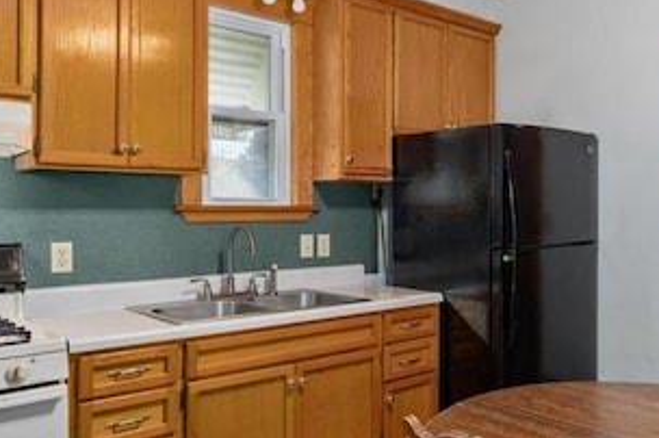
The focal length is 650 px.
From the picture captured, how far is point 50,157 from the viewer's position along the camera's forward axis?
243 cm

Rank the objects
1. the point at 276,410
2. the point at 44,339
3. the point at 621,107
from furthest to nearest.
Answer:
the point at 621,107, the point at 276,410, the point at 44,339

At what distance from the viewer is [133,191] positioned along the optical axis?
2.84 metres

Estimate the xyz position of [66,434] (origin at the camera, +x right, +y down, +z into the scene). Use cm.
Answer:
(-73, 62, 208)

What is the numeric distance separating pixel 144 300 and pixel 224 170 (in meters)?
0.67

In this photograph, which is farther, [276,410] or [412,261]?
[412,261]

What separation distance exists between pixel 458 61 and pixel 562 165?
94 centimetres

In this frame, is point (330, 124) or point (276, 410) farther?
point (330, 124)

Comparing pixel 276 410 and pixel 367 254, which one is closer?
pixel 276 410

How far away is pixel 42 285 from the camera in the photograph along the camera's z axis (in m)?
2.62

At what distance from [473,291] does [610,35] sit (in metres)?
1.48

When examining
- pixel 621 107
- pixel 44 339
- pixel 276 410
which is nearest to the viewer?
pixel 44 339

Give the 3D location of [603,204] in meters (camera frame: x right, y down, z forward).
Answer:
(1.39, -0.07, 3.13)

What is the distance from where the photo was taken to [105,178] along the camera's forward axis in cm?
277

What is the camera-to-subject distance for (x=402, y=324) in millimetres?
2864

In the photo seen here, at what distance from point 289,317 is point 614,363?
65.9 inches

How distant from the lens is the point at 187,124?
2711 millimetres

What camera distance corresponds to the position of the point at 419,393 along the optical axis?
293 centimetres

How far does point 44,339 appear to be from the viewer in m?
2.08

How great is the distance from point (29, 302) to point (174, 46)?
1.08 meters

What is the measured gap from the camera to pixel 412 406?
2916 millimetres

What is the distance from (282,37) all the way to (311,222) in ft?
2.95

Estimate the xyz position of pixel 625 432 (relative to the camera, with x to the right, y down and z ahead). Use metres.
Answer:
(0.70, 0.50, 1.45)
